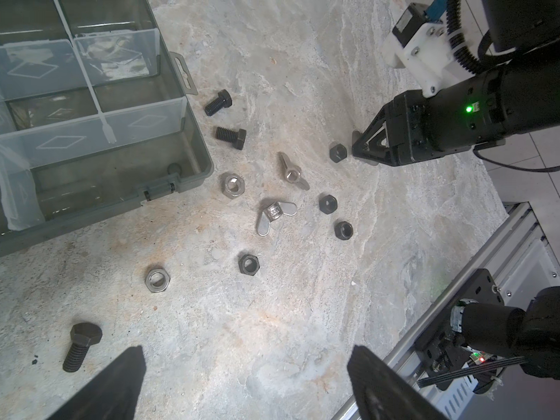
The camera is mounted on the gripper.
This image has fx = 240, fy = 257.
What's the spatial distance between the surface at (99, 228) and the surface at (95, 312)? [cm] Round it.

7

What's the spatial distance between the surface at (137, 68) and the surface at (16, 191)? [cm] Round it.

16

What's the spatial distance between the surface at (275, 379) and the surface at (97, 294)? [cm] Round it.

20

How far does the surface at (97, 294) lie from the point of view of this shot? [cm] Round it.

19

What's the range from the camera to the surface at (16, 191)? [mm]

154

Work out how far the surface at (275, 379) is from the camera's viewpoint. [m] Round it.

0.26

